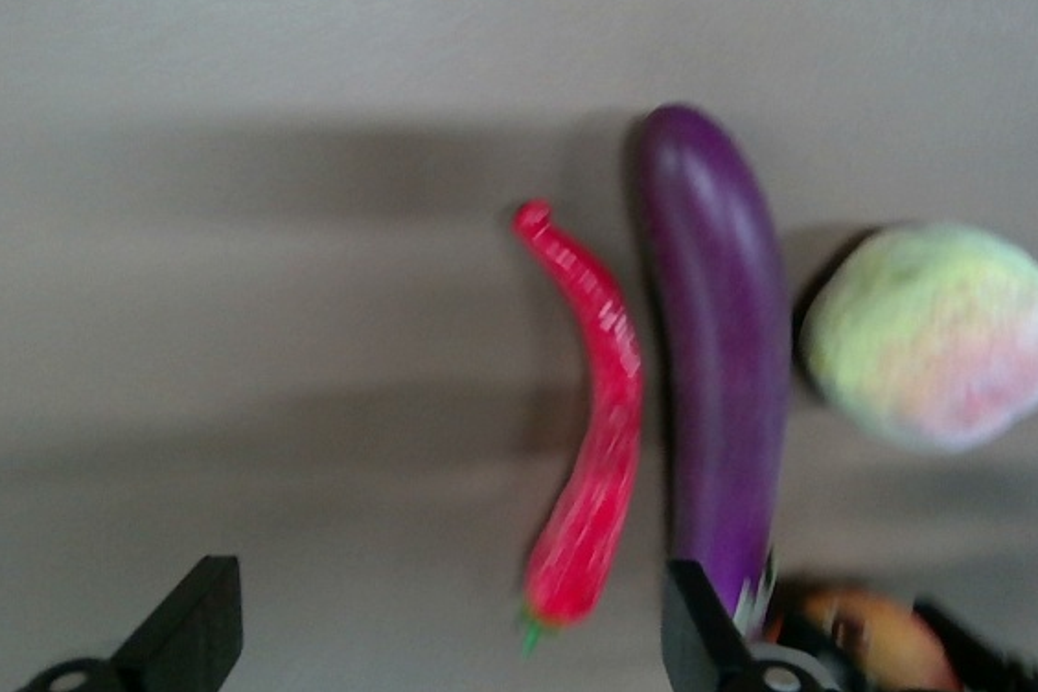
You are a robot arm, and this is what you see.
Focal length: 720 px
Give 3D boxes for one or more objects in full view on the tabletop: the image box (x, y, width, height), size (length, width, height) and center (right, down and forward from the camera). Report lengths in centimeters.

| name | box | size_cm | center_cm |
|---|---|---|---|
| red chili pepper | [513, 201, 129, 451] | [16.1, 4.2, 2.6] | [2.0, 3.1, 26.1] |

